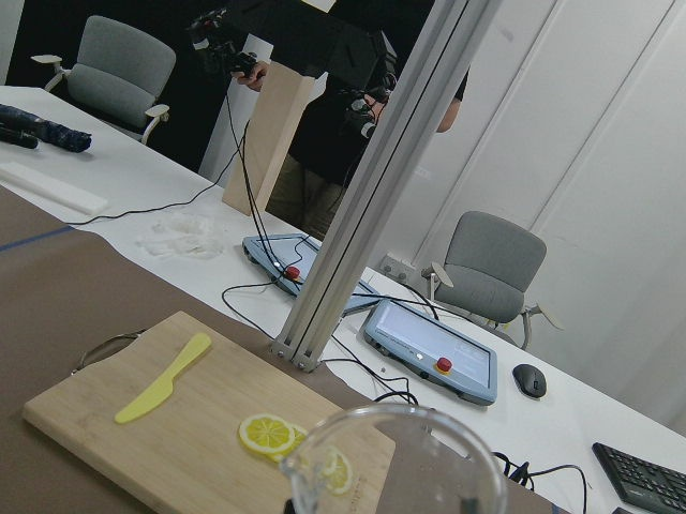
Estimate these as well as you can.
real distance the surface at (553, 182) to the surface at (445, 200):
50.9 centimetres
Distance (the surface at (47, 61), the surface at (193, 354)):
224.2 centimetres
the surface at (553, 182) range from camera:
233.8 centimetres
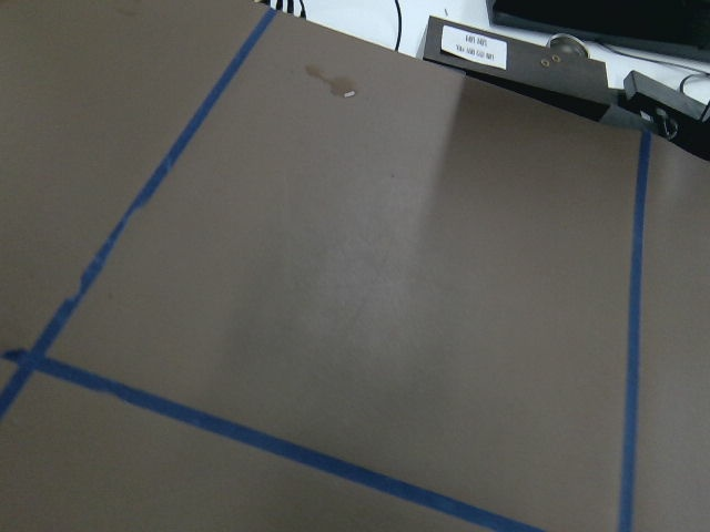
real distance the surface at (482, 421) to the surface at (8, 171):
39.4 centimetres
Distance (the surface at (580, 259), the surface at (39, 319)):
41.4 centimetres
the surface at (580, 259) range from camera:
43.3 centimetres
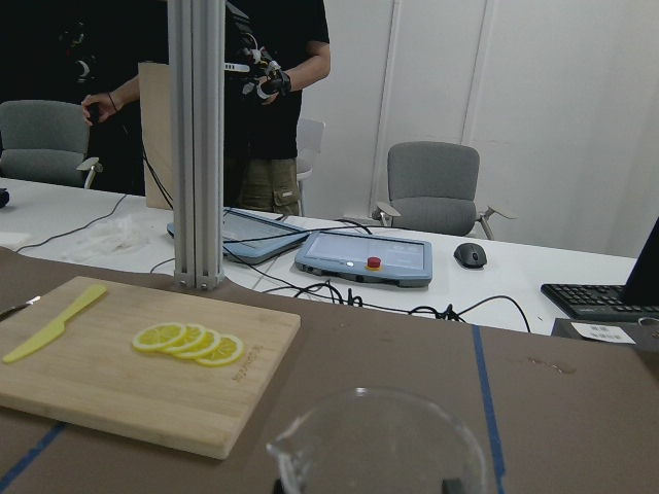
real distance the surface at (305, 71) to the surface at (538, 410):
129.0 centimetres
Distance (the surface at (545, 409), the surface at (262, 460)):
30.5 centimetres
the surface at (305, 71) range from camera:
152.4 centimetres
